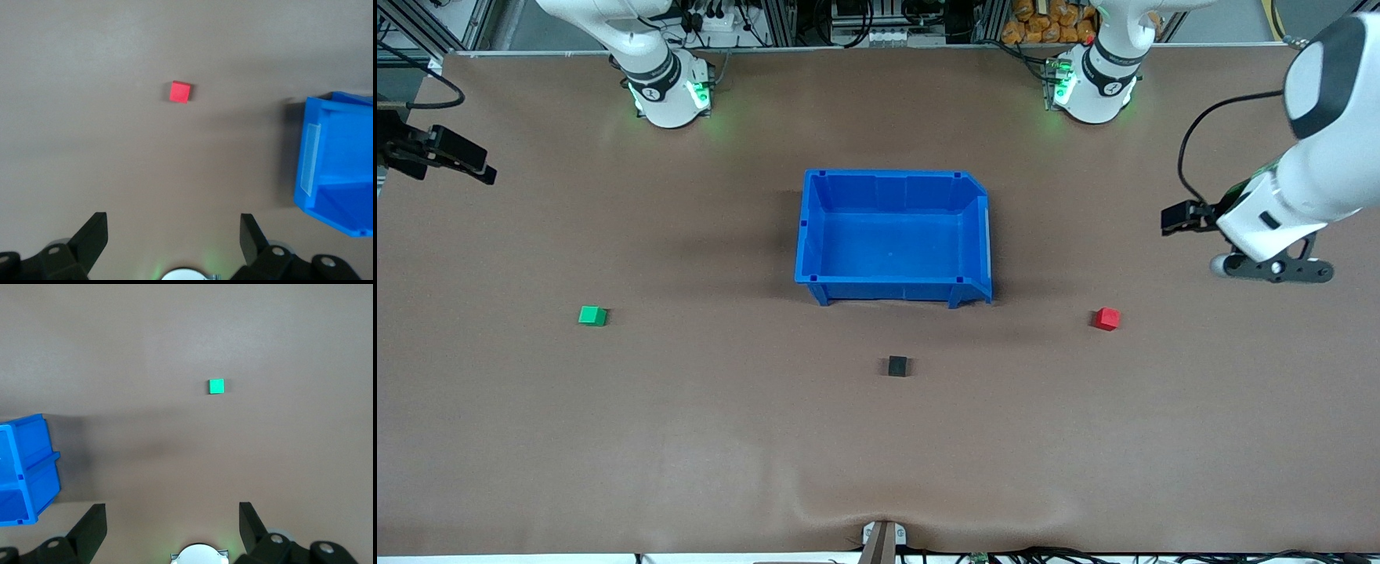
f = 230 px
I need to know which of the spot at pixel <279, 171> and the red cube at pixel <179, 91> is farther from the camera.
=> spot at pixel <279, 171>
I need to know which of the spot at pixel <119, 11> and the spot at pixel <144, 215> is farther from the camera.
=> spot at pixel <144, 215>
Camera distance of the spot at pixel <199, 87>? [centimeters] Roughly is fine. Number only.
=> 44
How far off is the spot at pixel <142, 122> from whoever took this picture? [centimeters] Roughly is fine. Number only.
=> 47
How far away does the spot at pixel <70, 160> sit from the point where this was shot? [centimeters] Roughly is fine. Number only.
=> 51
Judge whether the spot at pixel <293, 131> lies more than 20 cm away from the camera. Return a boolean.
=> True
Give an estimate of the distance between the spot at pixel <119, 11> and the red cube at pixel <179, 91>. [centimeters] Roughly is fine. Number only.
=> 17
